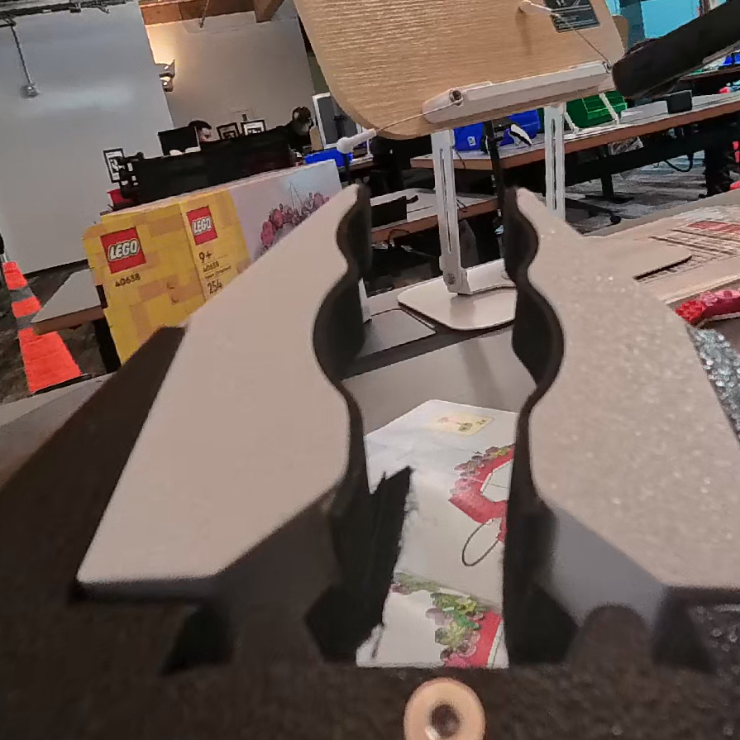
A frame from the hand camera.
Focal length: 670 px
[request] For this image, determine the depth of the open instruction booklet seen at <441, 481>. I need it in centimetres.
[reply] 29.8 cm
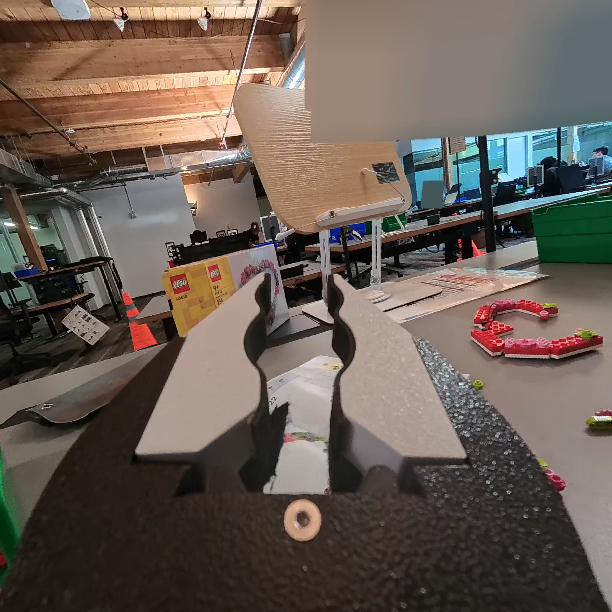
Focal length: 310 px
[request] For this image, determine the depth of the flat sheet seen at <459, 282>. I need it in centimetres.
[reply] 58.2 cm
